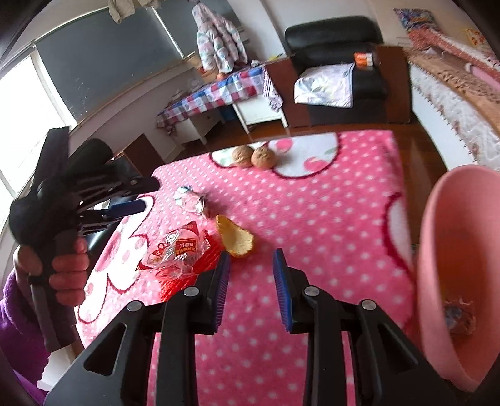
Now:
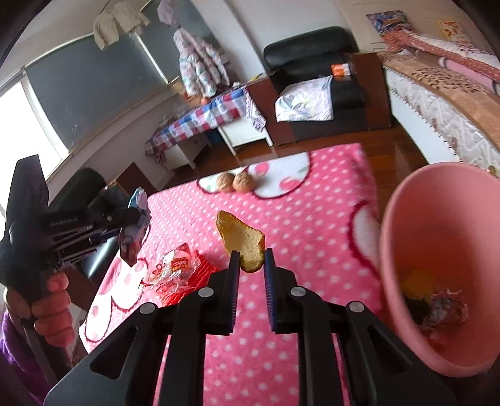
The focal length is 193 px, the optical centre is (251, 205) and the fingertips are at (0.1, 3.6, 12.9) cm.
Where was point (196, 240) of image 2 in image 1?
[205, 217]
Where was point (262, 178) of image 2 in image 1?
[285, 155]
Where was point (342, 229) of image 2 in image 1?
[376, 221]
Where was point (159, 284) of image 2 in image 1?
[160, 267]
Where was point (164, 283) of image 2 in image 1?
[165, 266]
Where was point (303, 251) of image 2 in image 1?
[331, 241]
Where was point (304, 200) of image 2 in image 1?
[332, 184]
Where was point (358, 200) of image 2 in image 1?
[392, 191]
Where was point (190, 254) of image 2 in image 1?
[198, 235]
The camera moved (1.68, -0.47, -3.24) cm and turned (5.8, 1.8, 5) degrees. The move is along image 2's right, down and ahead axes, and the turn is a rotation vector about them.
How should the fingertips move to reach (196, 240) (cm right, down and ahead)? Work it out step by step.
Same point in image 1: (205, 217)
Lens distortion: small
Without the rotation = (205, 217) rotated by (-5.8, -1.8, -5) degrees = (200, 241)
Parallax in x = 200 - 196 = 4 px, too small to triangulate
Estimated depth ≈ 29.5 cm
Right of the camera ≈ -8.6 cm
Down from the camera ≈ 5.4 cm
From the fingertips = (right, down, depth) - fingertips = (-8.6, 5.4, 29.5) - (0.1, 3.6, 12.9) = (-8.7, 1.8, 16.6) cm
Between the fingers? no
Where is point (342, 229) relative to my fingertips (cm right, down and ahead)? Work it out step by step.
Same point in image 1: (376, 221)
Lens distortion: too large to triangulate
Estimated depth ≈ 18.7 cm
Right of the camera ≈ 9.7 cm
Down from the camera ≈ 2.5 cm
From the fingertips = (right, down, depth) - fingertips = (9.7, 2.5, 18.7) - (0.1, 3.6, 12.9) = (9.6, -1.1, 5.8) cm
Between the fingers? no
